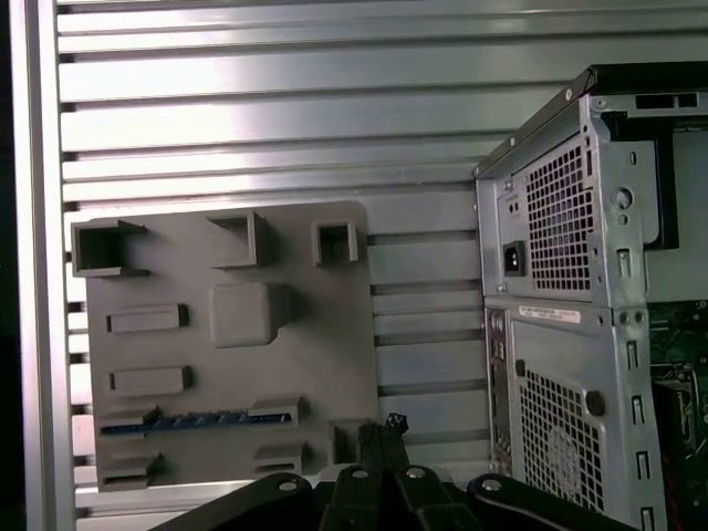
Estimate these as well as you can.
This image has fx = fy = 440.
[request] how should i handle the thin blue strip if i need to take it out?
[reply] hold it by its edges and ease it out gently without bending it.
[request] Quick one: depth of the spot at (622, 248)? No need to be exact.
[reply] About 7 inches.
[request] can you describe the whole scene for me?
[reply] a grey board with raised holders and a blue strip sits on a ridged silvery metal surface. to the right is an open computer case with mesh vents and a power socket, and a black gripper reaches in from the bottom.
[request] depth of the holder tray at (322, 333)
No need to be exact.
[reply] About 13 inches.
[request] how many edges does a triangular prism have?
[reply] nine edges
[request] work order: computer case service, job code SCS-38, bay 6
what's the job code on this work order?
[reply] the job code is SCS-38.
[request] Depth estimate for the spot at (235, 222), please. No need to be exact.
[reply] About 13 inches.
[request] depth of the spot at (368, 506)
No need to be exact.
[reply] About 4 inches.
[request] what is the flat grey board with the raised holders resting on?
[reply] a ridged metal surface
